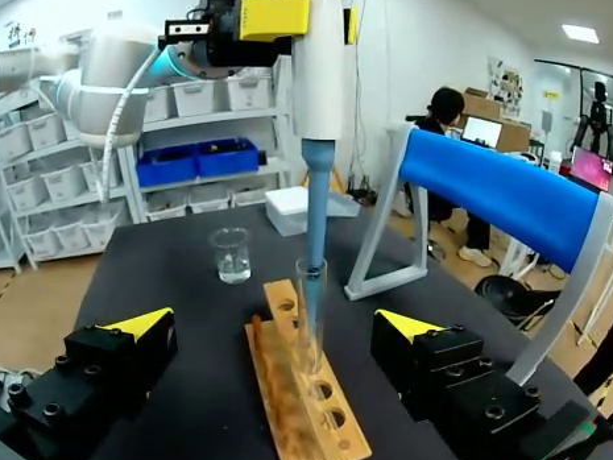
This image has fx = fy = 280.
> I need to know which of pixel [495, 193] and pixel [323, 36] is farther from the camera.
pixel [495, 193]
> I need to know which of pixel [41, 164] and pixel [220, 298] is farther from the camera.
pixel [41, 164]
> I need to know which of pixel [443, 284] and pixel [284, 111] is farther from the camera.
pixel [284, 111]
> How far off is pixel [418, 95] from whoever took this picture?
about 273.4 cm
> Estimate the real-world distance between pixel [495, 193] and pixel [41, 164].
about 288.8 cm
